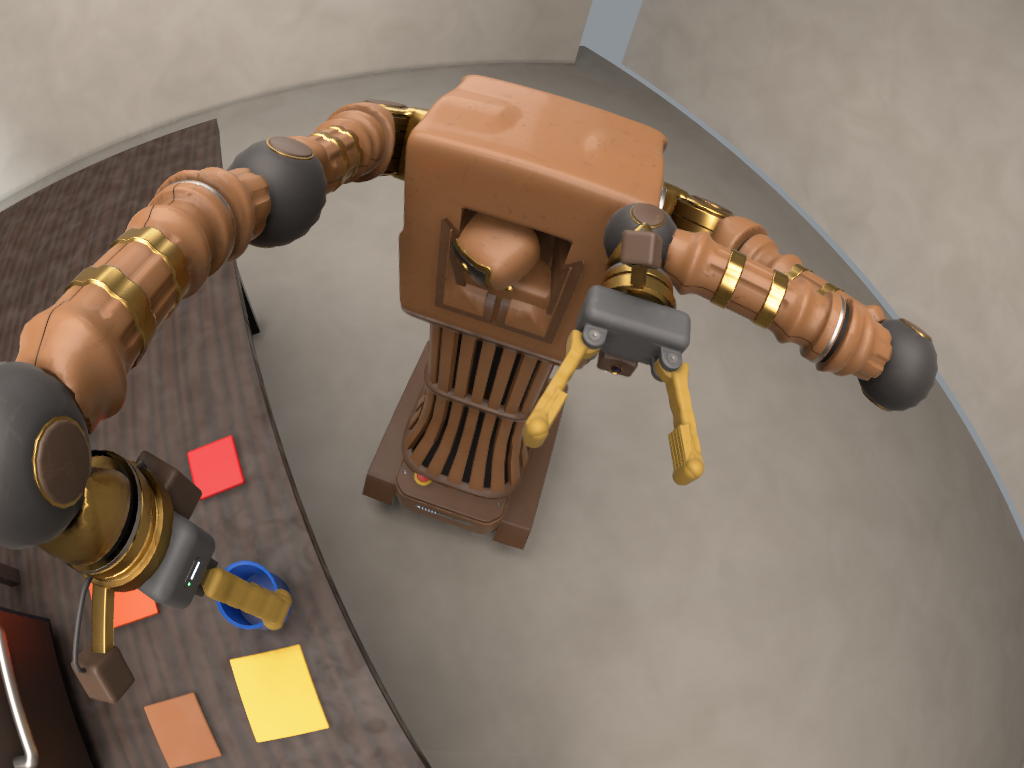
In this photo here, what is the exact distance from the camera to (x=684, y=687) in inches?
44.58

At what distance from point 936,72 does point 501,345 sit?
3.17 m

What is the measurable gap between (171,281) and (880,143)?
3.49 metres

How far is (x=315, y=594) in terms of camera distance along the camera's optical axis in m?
0.46

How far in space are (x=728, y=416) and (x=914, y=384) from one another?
143.0 cm

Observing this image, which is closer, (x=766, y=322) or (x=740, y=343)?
(x=766, y=322)

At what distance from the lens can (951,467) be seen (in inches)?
71.52

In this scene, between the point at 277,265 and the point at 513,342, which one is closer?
the point at 513,342

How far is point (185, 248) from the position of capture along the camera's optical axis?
212 mm

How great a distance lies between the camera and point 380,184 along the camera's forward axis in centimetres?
203.0

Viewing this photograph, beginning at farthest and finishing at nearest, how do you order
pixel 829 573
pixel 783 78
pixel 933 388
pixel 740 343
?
pixel 783 78
pixel 933 388
pixel 740 343
pixel 829 573

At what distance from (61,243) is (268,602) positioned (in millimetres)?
972

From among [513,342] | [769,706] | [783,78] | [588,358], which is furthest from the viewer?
[783,78]

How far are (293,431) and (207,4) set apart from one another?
2619 mm

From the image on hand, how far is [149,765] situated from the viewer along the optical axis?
0.29m

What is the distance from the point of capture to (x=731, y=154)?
3.00 meters

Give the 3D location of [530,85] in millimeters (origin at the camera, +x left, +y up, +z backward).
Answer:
(-134, 2170, -2946)

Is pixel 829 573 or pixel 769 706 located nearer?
pixel 769 706

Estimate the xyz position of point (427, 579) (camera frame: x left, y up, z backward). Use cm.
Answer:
(23.2, -53.6, -120.1)

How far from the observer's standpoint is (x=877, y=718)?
1.08 metres

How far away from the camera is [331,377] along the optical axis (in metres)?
1.47

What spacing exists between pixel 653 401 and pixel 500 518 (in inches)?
31.00

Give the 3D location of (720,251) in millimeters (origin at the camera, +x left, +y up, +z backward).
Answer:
(-185, 118, -378)
